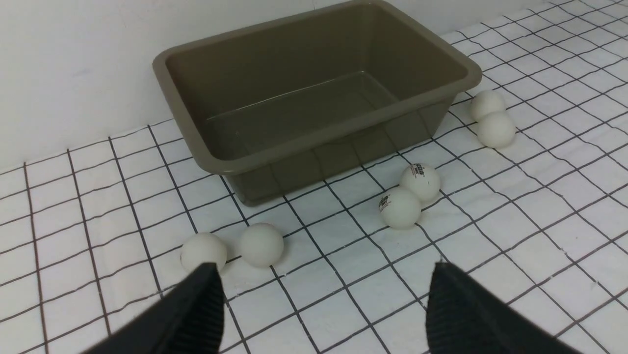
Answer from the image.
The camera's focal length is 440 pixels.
(1) the table tennis ball at x=400, y=203 how wide
Reply in plain English.
Solution: About 3.8 cm.
